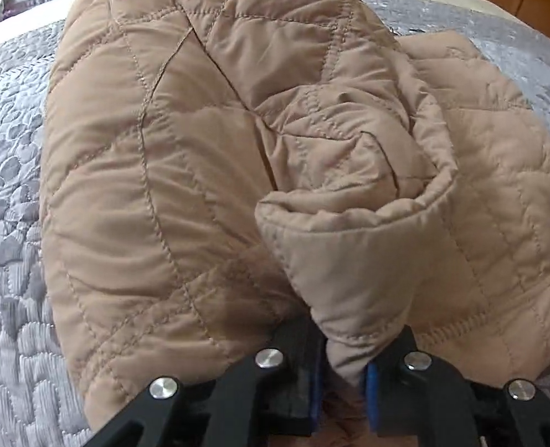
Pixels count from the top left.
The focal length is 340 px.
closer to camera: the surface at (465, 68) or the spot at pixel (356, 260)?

The spot at pixel (356, 260).

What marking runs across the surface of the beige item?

Lines of stitching run across it in a quilted pattern.

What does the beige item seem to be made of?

It seems to be made of soft, padded fabric.

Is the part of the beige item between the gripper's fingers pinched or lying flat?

Pinched and bunched up

